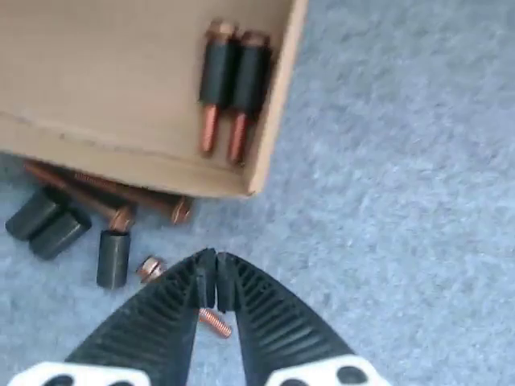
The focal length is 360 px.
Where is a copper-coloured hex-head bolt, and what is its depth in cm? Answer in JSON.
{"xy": [121, 217], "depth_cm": 22.5}
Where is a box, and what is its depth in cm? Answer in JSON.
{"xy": [100, 74], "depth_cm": 22.3}
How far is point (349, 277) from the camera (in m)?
0.238
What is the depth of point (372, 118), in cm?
22.1
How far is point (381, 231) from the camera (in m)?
0.233
